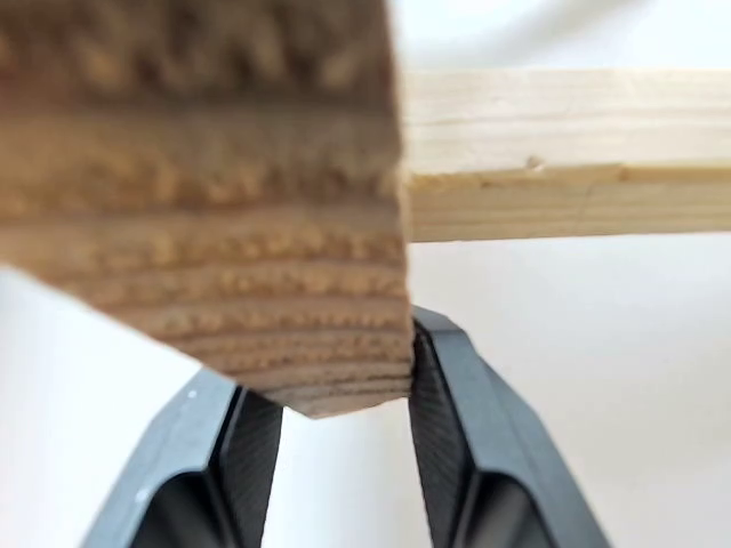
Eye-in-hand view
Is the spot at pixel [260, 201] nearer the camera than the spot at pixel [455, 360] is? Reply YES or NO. YES
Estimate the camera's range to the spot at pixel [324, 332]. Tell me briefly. 2.4 inches, roughly.
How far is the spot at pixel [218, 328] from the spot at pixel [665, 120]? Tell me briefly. Around 3.8 inches, point to point.
